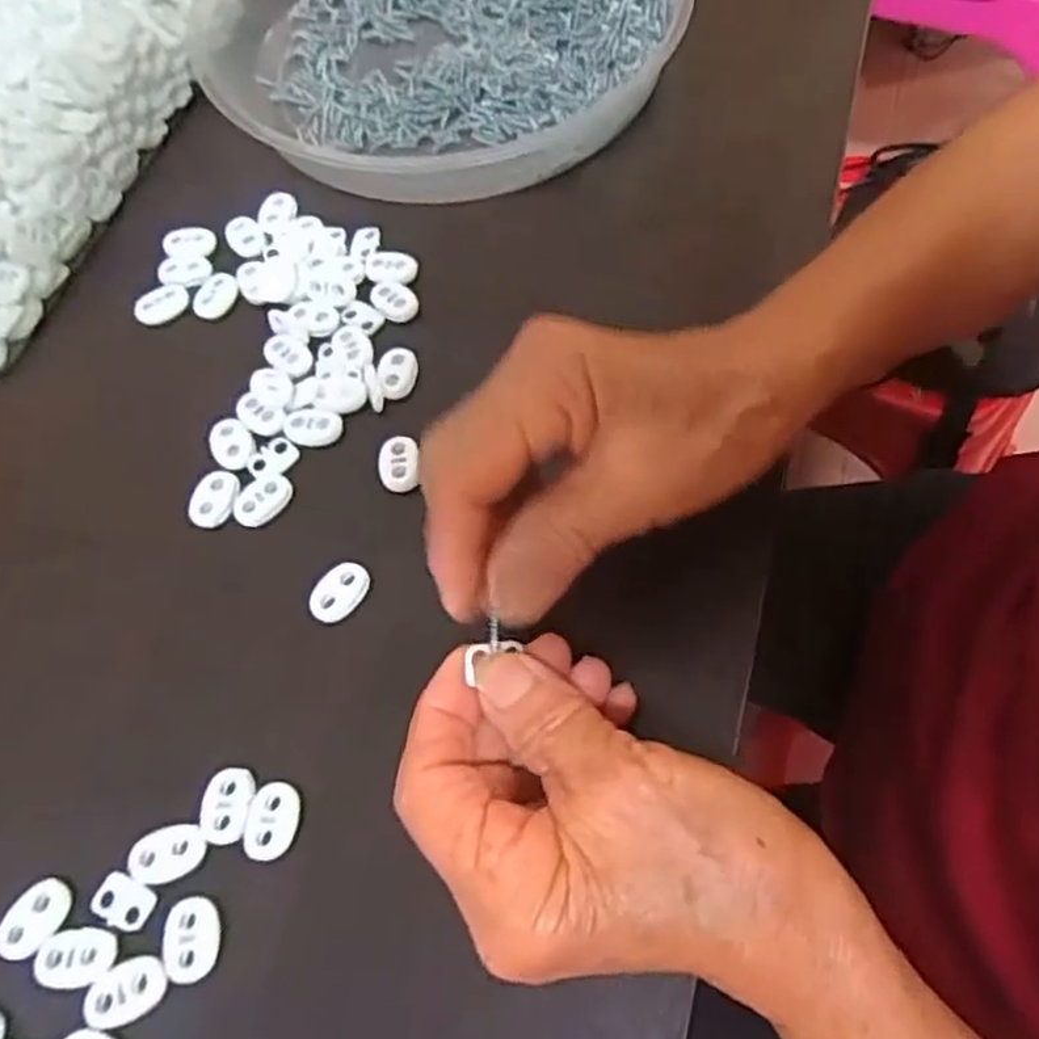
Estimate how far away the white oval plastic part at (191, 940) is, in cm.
24.9
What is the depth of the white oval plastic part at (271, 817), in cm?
26.2
